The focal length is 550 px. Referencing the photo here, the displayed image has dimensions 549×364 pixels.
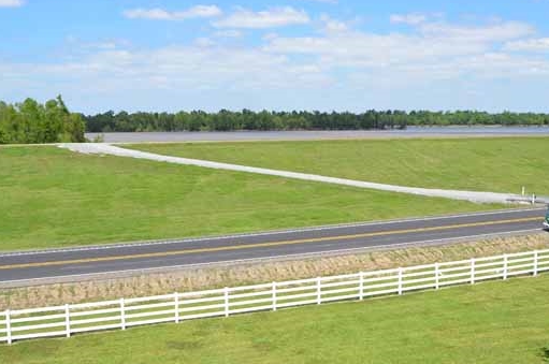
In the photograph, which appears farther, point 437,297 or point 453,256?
point 453,256

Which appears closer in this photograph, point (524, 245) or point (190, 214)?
point (524, 245)

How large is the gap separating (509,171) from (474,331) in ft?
184

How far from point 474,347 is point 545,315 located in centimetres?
593

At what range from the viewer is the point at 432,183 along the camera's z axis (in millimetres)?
65438

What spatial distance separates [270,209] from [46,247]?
1916cm

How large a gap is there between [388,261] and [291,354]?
15241 mm

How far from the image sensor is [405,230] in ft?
133

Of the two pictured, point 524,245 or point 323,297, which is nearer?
point 323,297

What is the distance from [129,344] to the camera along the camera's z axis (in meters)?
21.4

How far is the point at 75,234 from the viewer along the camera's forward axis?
4135 centimetres

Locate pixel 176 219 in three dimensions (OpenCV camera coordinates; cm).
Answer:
(-815, 313, 4614)

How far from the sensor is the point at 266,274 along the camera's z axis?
30781 mm

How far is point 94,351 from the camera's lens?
2074 cm

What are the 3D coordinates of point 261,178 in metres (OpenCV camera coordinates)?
(-1.45, -0.37, 62.37)

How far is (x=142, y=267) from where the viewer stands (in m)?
31.2

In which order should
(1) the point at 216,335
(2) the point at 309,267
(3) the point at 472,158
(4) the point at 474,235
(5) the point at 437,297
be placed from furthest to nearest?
(3) the point at 472,158
(4) the point at 474,235
(2) the point at 309,267
(5) the point at 437,297
(1) the point at 216,335

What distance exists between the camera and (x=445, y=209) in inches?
1940

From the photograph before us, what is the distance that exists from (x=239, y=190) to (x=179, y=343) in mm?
36246

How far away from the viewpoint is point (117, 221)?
45.6 m

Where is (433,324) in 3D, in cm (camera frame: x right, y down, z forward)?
(643, 578, 2228)

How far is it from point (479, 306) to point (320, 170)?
46633mm

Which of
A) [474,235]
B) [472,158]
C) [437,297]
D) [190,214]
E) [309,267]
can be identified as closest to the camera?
[437,297]
